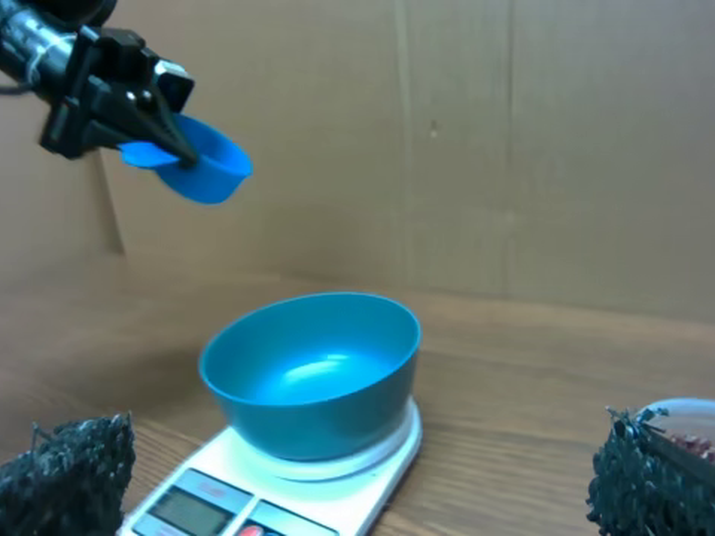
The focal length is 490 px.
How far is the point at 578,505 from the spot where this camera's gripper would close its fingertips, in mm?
302

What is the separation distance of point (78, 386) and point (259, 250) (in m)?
0.37

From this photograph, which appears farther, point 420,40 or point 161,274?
point 161,274

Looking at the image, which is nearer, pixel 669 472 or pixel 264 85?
pixel 669 472

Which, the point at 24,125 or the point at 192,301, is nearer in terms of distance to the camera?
the point at 192,301

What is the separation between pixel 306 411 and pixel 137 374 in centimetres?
34.2

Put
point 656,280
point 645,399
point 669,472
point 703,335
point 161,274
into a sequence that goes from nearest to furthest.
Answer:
point 669,472 < point 645,399 < point 703,335 < point 656,280 < point 161,274

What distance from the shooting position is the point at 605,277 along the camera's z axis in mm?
575

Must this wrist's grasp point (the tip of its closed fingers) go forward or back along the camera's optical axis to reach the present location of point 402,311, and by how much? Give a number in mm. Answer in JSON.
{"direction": "forward", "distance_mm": 304}

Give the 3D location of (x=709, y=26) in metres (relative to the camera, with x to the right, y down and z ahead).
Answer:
(0.345, -0.237, 0.457)

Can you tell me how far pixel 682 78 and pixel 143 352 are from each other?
0.68m

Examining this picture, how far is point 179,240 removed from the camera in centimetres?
95.1

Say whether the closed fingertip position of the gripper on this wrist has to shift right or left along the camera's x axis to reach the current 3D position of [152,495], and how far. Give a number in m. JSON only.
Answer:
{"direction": "left", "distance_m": 0.152}

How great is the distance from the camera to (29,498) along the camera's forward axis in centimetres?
6.7

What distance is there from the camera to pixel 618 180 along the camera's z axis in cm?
53.7

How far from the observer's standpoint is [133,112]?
1.178 feet

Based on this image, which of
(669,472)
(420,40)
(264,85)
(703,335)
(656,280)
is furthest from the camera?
(264,85)

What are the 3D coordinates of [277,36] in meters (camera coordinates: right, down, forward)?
(-0.116, -0.337, 0.702)

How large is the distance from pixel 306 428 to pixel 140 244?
83.4 centimetres

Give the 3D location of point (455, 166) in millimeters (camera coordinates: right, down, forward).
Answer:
(128, -134, 628)

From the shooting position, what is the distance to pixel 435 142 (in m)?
0.63

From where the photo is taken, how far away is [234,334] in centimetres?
41.2

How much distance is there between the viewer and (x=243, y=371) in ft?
1.35

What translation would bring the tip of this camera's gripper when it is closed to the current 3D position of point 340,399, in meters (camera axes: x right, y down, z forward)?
(-0.013, 0.047, 0.205)

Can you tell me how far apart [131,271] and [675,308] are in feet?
2.93

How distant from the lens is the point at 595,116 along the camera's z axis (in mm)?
530

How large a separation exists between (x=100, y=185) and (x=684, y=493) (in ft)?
3.75
